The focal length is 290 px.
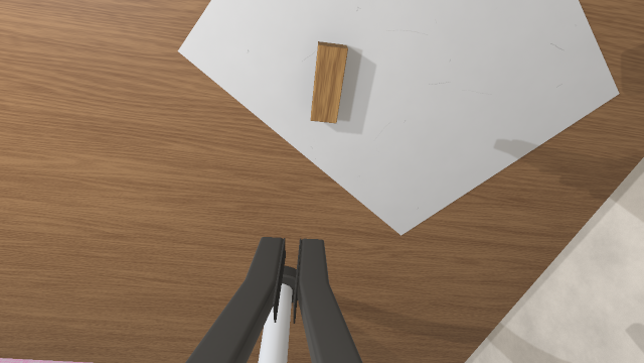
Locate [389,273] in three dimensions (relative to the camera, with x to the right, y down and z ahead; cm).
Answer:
(12.9, 17.5, 56.1)

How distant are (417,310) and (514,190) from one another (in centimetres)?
32.9

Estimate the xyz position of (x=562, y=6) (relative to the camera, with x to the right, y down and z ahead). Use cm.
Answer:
(25.6, -18.6, 31.3)

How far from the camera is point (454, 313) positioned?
2.098ft

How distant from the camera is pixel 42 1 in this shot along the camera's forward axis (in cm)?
30.6

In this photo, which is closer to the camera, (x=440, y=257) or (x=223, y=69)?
(x=223, y=69)

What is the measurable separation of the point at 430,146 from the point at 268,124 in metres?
0.22

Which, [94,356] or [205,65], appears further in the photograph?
[94,356]

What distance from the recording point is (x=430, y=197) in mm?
455

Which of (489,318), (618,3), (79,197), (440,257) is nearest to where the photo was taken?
(618,3)

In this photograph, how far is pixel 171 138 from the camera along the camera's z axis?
0.40m

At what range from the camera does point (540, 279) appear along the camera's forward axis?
0.62 m

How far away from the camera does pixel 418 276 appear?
1.863 ft

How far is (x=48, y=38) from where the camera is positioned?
0.33 meters

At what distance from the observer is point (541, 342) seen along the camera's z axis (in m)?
0.60

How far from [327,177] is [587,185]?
1.303ft

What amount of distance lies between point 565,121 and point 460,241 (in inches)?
9.31

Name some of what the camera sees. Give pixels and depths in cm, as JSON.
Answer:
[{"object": "block", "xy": [328, 82], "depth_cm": 33.1}]
